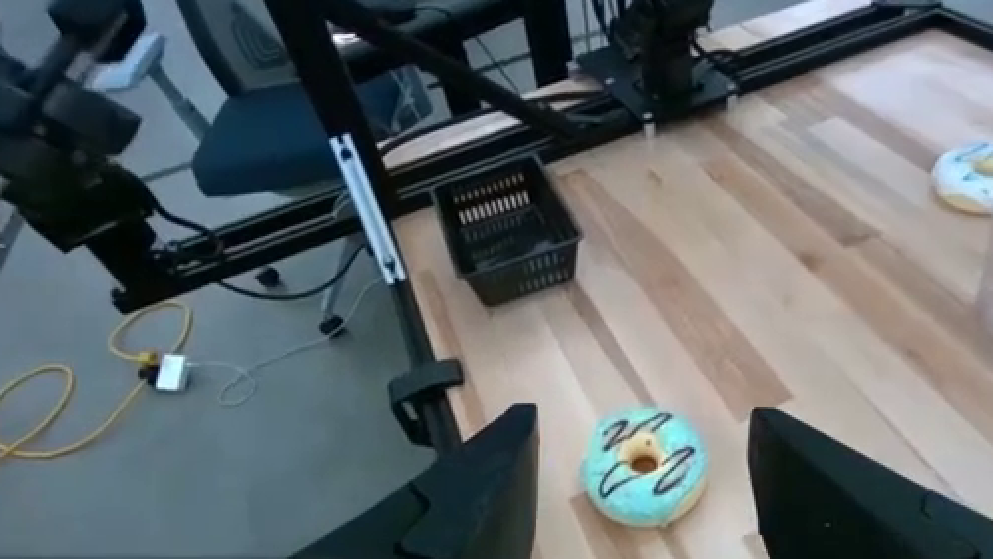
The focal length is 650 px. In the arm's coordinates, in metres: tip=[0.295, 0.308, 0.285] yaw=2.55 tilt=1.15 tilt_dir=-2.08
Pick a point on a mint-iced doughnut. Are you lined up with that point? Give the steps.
Mint-iced doughnut: at (645, 466)
Spot straight below the gripper: below the image
Error right in the image ≈ -0.024 m
Error up in the image ≈ 0.169 m
Image right, in the arm's axes = (cos(yaw), sin(yaw)) = (cos(2.55), sin(2.55)) = (-0.830, 0.558)
Image up, in the arm's axes = (-sin(yaw), cos(yaw)) = (-0.558, -0.830)
Move = error right · image right + error up · image up = -0.024 · (-0.830, 0.558) + 0.169 · (-0.558, -0.830) = (-0.074, -0.154) m
Goal = tip + move = (0.295, 0.308) + (-0.074, -0.154) = (0.221, 0.154) m
Distance to move = √((-0.074)² + (-0.154)²) = 0.171 m
Lined up (within 0.02 m)? 0.171 ≥ 0.02, so no
